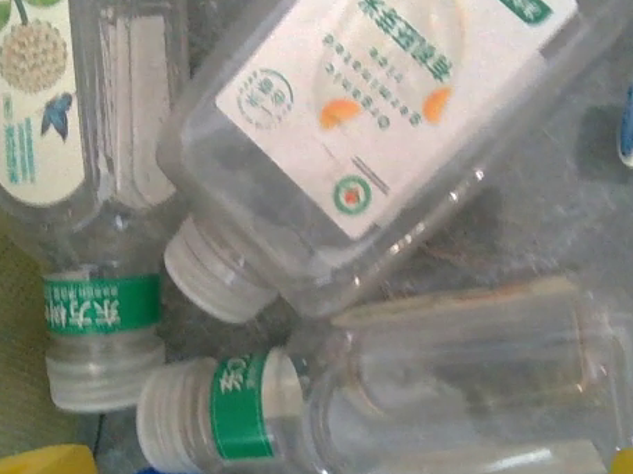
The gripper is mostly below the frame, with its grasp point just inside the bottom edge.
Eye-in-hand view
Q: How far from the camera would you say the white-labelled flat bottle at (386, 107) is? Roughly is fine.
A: 0.15 meters
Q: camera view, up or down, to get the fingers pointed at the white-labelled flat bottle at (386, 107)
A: up
